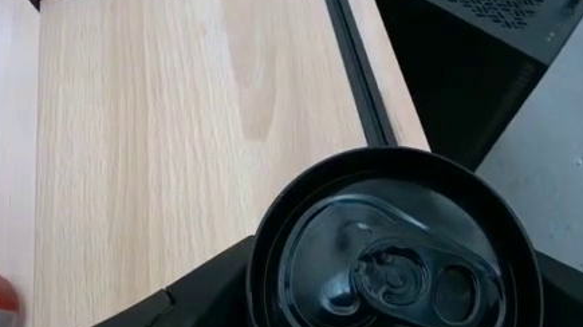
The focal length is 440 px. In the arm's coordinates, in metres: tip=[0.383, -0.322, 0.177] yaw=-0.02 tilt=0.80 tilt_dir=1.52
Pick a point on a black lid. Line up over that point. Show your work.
Black lid: at (394, 295)
Where the gripper would land: (380, 255)
Gap right in the image ≈ -0.003 m
Gap up in the image ≈ -0.016 m
Image right, in the arm's axes = (cos(yaw), sin(yaw)) = (cos(-0.02), sin(-0.02)) = (1.000, -0.020)
Image up, in the arm's axes = (-sin(yaw), cos(yaw)) = (0.020, 1.000)
Move = gap right × image right + gap up × image up = -0.003 × (1.000, -0.020) + (-0.016) × (0.020, 1.000) = (-0.003, -0.016) m
Target = tip + move = (0.383, -0.322) + (-0.003, -0.016) = (0.380, -0.338) m
Length of the move = √((-0.003)² + (-0.016)²) = 0.016 m
Lined up before moving (within 0.02 m)? 0.016 < 0.02, so yes
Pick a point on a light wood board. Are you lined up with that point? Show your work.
Light wood board: at (197, 103)
Where the gripper would land: (380, 255)
Gap right in the image ≈ -0.096 m
Gap up in the image ≈ 0.130 m
Image right, in the arm's axes = (cos(yaw), sin(yaw)) = (cos(-0.02), sin(-0.02)) = (1.000, -0.020)
Image up, in the arm's axes = (-sin(yaw), cos(yaw)) = (0.020, 1.000)
Move = gap right × image right + gap up × image up = -0.096 × (1.000, -0.020) + 0.130 × (0.020, 1.000) = (-0.093, 0.132) m
Target = tip + move = (0.383, -0.322) + (-0.093, 0.132) = (0.290, -0.190) m
Length of the move = √((-0.093)² + 0.132²) = 0.161 m
Lined up (within 0.02 m)? 0.161 ≥ 0.02, so no
